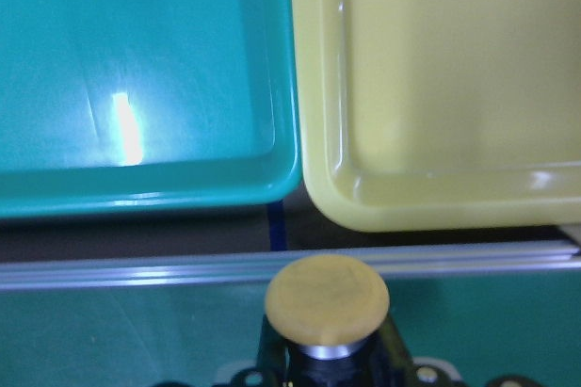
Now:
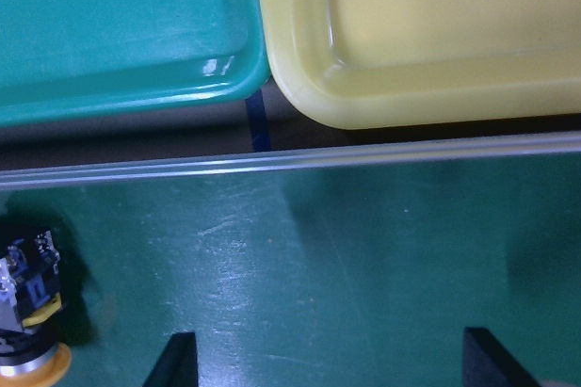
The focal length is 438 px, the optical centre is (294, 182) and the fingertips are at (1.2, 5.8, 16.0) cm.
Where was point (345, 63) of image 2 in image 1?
[357, 171]
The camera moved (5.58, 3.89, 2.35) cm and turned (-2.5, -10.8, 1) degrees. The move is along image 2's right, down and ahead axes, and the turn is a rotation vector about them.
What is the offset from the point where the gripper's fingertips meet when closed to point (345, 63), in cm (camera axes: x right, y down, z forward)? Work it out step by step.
Same point in image 1: (357, 171)
Lens distortion: small
Without the rotation = (357, 171) rotated by (2.5, 10.8, -1) degrees = (445, 149)
Parallax in x = 445 - 345 = 100 px
Pixels from centre = 445 - 294 = 151 px
Depth = (focal length · move right - pixels from centre · move ahead) / parallax = (438 · 5.58 - 151 · 2.35) / 100 = (2444.04 - 354.85) / 100 = 2089.19 / 100 = 20.9 cm
Right of the camera = (x - centre x) · depth / focal length = (345 - 294) · 20.9 / 438 = 2.4 cm
Down from the camera = (y - centre y) · depth / focal length = (63 - 182) · 20.9 / 438 = -5.7 cm
Offset = (right, down, depth) - fingertips = (2.4, -5.7, 20.9) - (1.2, 5.8, 16.0) = (1.2, -11.5, 4.9) cm
Would the fingertips close on that exact spot? no
